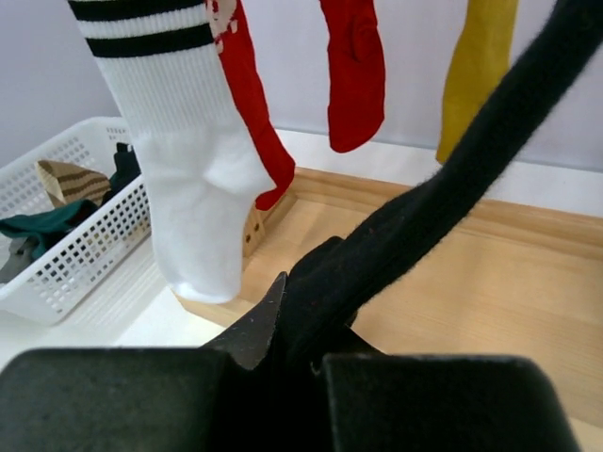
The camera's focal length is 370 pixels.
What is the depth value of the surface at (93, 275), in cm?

Approximately 47.1 cm.

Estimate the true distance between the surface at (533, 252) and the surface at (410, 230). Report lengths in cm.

Estimated: 42.1 cm.

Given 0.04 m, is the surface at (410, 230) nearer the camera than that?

no

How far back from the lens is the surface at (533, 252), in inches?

Roughly 16.1 in from the viewpoint.

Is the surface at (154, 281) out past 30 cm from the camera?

yes

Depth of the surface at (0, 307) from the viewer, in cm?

Approximately 37.4 cm.

